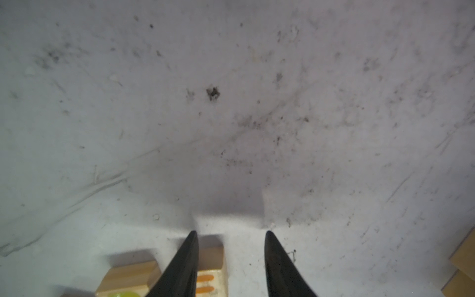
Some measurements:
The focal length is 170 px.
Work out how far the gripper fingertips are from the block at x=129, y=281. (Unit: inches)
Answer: The fingertips are 2.6 inches from the block at x=129, y=281.
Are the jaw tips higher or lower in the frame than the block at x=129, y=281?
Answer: In the frame, the jaw tips appear higher than the block at x=129, y=281.
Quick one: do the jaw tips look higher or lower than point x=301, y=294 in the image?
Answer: In the image, the jaw tips appear higher than point x=301, y=294.
